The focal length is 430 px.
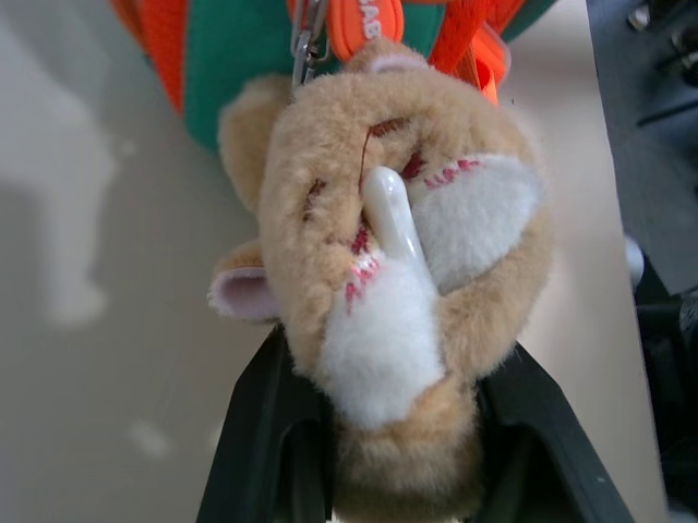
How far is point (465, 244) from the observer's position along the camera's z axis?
6.1 cm

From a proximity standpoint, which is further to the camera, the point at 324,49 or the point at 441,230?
the point at 324,49

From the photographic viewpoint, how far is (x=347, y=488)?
6.3 centimetres

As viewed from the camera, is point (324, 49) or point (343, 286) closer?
point (343, 286)

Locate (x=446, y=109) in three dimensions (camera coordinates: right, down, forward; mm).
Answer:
(16, -25, 68)

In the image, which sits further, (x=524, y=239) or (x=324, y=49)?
(x=324, y=49)

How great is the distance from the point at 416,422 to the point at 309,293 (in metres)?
0.02

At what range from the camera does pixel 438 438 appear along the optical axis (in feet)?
0.18

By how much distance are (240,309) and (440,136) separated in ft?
0.14

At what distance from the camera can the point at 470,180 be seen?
64mm

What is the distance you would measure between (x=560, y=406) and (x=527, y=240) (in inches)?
0.97

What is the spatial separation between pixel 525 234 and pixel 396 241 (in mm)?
19

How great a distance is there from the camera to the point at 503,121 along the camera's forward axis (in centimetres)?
7.1

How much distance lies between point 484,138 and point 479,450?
0.05 metres

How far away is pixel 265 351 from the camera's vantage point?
7.1 cm

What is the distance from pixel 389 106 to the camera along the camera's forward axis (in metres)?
0.07

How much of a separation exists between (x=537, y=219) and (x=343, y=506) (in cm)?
5.2

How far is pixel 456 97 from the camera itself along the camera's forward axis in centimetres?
7.0

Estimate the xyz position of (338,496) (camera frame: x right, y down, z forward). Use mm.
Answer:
(-2, 35, 64)

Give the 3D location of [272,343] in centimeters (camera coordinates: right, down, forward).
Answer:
(-1.3, 1.3, 7.2)

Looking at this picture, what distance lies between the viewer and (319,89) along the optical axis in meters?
0.07
